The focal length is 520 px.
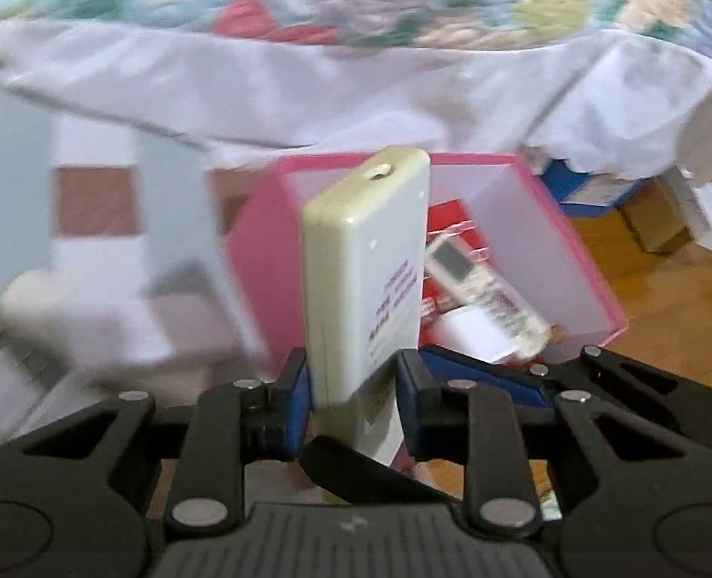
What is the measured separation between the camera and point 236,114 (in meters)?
0.422

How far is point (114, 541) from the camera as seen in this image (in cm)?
5.6

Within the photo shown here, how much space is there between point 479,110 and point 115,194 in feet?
1.204

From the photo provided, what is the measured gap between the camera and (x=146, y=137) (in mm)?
414

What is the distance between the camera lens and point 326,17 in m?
0.370

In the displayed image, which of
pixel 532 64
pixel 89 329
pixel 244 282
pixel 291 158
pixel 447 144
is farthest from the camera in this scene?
pixel 447 144

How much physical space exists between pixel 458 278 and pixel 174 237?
0.251 metres

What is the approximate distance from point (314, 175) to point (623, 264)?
0.596m

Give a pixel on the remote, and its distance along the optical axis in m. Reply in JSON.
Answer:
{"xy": [365, 262], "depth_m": 0.113}

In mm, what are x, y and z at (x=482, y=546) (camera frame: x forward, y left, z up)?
(58, -15, -32)

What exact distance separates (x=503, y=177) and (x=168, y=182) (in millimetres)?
326

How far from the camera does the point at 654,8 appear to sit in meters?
0.523

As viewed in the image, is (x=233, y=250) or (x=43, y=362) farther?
(x=233, y=250)

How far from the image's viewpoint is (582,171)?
604 mm

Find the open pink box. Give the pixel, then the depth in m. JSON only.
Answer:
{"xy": [260, 241], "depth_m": 0.354}

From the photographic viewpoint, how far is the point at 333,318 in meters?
0.118

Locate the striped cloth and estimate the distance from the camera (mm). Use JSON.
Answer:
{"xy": [14, 171], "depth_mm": 337}

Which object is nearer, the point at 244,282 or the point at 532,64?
the point at 244,282

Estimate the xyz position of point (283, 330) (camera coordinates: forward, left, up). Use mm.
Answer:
(349, 48, -28)

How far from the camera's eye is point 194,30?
356 millimetres
